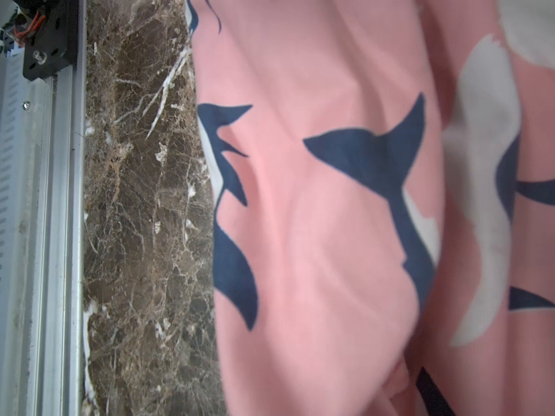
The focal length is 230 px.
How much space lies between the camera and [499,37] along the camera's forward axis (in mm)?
114

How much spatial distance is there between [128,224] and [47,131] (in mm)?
160

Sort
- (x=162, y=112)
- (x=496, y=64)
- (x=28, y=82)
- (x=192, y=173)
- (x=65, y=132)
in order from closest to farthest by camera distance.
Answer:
(x=496, y=64) < (x=192, y=173) < (x=162, y=112) < (x=65, y=132) < (x=28, y=82)

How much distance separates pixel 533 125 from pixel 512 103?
0.043ft

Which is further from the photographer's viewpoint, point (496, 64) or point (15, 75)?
point (15, 75)

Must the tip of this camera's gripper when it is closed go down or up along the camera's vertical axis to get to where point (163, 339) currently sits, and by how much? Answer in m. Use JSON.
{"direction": "down", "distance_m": 0.034}

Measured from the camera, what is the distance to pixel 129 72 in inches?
8.71

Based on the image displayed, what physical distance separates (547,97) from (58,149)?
370 millimetres

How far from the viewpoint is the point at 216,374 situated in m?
0.145

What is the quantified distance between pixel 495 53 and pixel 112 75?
0.297m

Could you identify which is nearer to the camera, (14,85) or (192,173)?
(192,173)

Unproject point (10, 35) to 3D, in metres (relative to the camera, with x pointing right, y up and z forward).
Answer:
(-0.313, 0.189, 0.275)

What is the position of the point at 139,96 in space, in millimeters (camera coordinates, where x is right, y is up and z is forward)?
(-125, 94, 211)

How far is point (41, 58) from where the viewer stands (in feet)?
0.824

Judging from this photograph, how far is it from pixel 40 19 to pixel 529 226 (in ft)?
1.506

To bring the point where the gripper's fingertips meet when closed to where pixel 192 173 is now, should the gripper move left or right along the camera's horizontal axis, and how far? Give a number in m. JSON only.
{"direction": "left", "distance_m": 0.066}

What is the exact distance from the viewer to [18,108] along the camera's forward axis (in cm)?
26.9

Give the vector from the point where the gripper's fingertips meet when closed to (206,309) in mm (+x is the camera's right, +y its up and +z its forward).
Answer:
(-48, -12, 60)

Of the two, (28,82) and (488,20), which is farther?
(28,82)

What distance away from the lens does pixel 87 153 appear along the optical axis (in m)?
0.222

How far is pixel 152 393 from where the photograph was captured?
0.158 meters

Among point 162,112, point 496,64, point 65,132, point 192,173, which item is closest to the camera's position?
point 496,64

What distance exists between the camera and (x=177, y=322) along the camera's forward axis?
160mm

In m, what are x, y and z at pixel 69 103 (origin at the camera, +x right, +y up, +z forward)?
(-0.216, 0.102, 0.243)

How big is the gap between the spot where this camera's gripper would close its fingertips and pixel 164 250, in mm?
118

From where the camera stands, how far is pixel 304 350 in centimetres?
9.2

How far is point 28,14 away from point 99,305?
0.317m
